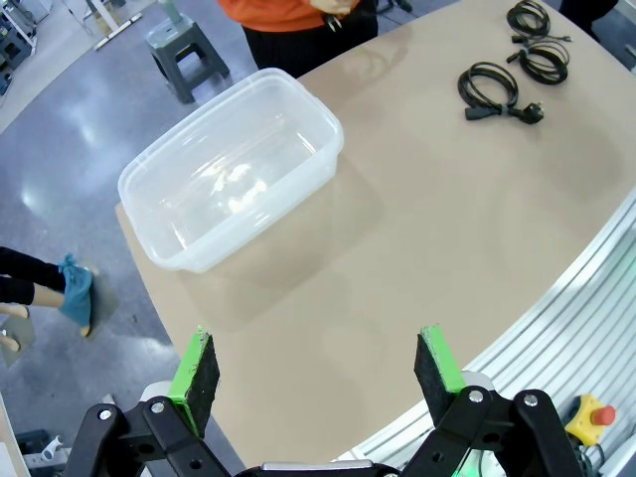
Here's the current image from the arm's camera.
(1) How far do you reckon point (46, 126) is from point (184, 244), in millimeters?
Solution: About 2631 mm.
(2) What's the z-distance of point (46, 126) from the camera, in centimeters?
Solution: About 214.5 cm.
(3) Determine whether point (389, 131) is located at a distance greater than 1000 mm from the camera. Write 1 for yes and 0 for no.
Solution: 0
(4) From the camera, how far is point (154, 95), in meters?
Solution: About 1.989 m.
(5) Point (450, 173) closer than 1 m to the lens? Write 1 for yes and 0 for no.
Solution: 1
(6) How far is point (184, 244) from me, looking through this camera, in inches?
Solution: About 22.6 in.
